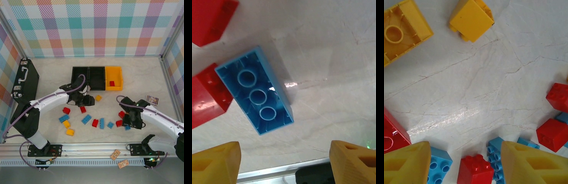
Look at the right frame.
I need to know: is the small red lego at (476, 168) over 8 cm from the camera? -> Yes
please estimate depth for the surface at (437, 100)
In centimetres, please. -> 16.1
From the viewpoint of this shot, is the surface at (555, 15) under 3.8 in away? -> No
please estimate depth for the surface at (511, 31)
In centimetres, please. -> 19.2
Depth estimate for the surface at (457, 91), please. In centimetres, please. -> 17.1
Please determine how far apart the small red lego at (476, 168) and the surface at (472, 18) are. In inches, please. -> 6.4
